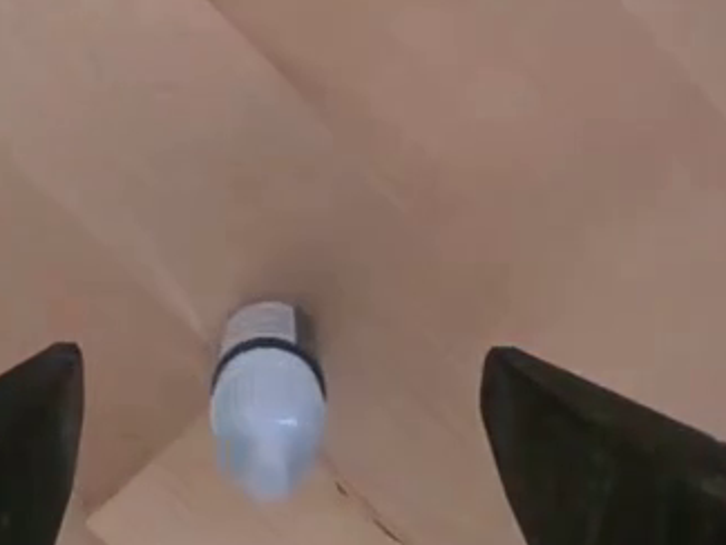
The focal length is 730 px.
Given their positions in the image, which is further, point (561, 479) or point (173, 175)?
point (173, 175)

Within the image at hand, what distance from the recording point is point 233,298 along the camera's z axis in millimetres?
139

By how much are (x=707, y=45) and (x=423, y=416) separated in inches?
3.24

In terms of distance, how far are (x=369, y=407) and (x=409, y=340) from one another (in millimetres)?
16

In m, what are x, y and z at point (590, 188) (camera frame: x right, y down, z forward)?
(0.040, -0.015, 0.140)

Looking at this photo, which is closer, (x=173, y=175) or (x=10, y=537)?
(x=10, y=537)

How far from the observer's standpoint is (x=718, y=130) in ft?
0.459

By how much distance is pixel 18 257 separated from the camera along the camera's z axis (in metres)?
0.132

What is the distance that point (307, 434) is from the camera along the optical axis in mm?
113

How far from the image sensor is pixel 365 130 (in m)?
0.133

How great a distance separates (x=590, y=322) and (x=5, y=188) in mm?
114

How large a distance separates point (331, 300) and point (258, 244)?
18 mm

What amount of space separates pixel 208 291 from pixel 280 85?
0.041 m

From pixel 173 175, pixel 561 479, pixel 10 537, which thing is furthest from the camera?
pixel 173 175

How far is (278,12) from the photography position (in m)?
0.127

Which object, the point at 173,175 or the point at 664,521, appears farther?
the point at 173,175

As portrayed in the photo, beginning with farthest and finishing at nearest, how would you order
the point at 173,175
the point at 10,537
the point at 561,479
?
the point at 173,175 → the point at 561,479 → the point at 10,537

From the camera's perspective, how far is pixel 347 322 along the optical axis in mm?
142

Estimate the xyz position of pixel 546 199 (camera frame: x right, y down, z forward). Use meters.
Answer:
(0.032, -0.013, 0.140)

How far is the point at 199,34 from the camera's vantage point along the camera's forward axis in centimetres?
12.6

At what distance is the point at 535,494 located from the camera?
106mm

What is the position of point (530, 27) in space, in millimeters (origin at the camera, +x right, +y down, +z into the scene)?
(28, -42, 132)

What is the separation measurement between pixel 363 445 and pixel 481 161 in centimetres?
6.0
